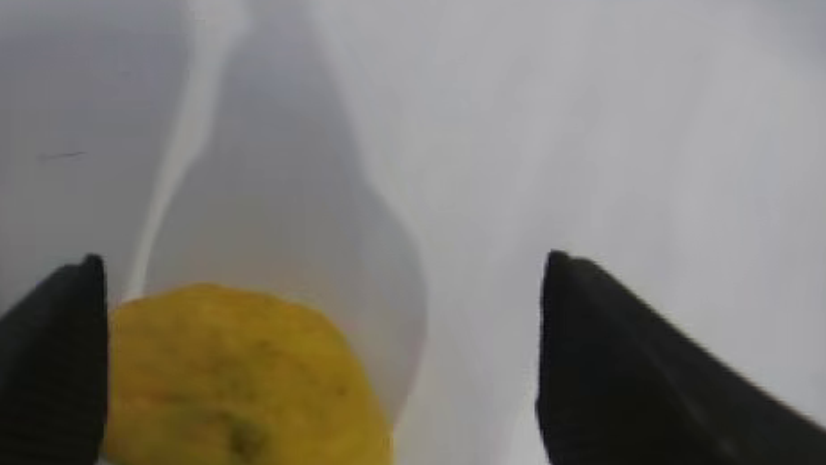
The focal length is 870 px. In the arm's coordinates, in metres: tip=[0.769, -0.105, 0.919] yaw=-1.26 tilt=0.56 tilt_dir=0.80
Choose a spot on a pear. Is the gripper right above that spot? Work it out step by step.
Pear: pixel (249, 428)
Where the gripper would land: (431, 254)
Error right in the picture ≈ -0.028 m
Error up in the picture ≈ -0.030 m
Picture right, in the arm's axes = (cos(yaw), sin(yaw)) = (cos(-1.26), sin(-1.26)) = (0.306, -0.952)
Picture up, in the arm's axes = (-sin(yaw), cos(yaw)) = (0.952, 0.306)
Move = error right · picture right + error up · picture up = -0.028 · (0.306, -0.952) + (-0.030) · (0.952, 0.306) = (-0.037, 0.017) m
New position = tip + move = (0.769, -0.105) + (-0.037, 0.017) = (0.732, -0.088) m
Length of the move = √((-0.037)² + 0.017²) = 0.041 m
Lined up (within 0.02 m)? 0.041 ≥ 0.02, so no
